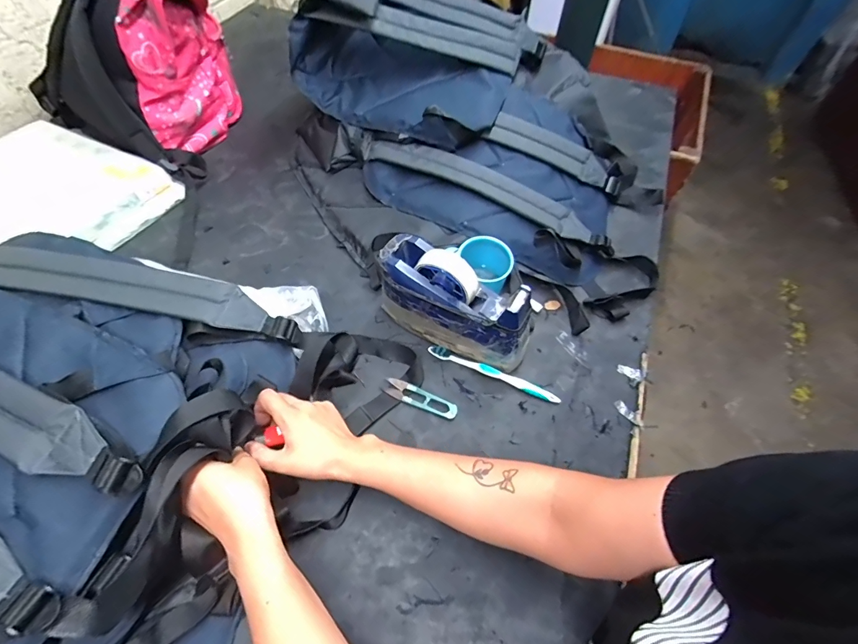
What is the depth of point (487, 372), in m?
0.506
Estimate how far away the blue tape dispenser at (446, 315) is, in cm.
51.1
